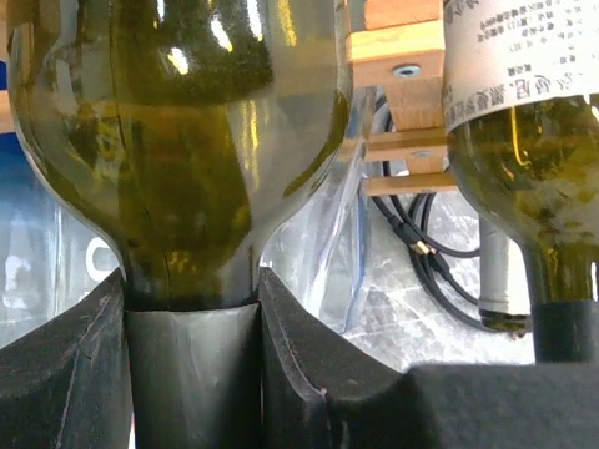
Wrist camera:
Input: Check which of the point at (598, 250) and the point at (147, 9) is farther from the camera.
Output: point at (598, 250)
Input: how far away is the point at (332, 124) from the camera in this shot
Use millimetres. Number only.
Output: 108
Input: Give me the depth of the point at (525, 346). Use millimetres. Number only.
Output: 517
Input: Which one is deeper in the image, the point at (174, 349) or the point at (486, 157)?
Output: point at (486, 157)
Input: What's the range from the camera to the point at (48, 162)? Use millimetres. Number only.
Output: 93
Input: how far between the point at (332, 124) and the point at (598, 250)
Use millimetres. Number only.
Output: 113
